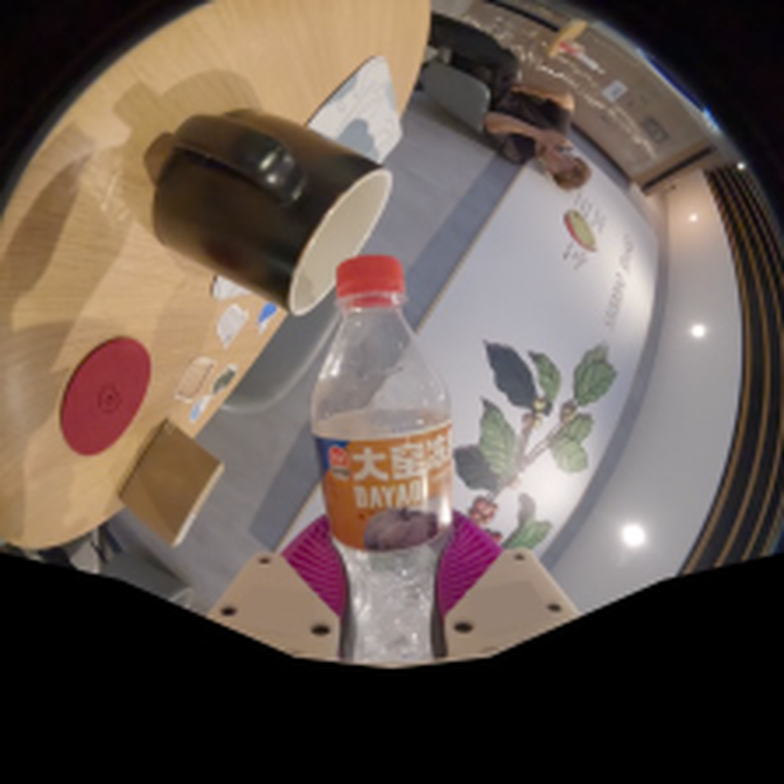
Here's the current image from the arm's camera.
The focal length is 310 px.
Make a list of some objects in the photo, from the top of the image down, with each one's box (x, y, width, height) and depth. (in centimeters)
black mug: [154, 112, 238, 203], 9.3 cm
gray chair: [220, 294, 120, 119], 101.5 cm

